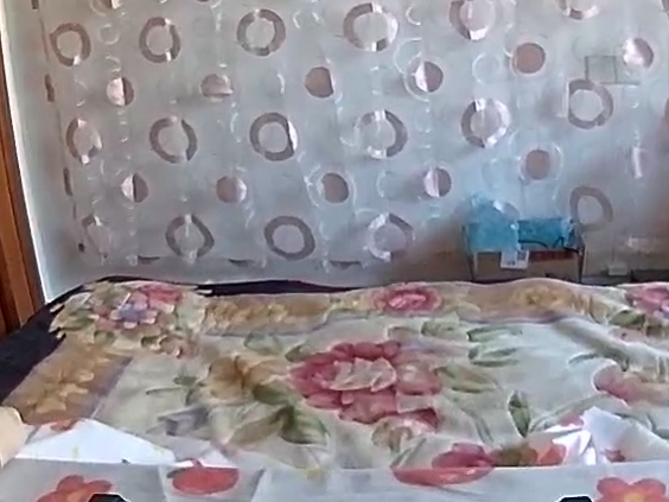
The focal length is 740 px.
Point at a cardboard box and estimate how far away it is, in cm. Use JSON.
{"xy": [554, 258], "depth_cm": 195.0}
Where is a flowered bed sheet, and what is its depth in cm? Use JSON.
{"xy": [428, 380], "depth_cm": 124.7}
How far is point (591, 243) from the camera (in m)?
2.127
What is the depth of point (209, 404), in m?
1.220
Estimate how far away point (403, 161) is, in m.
2.138
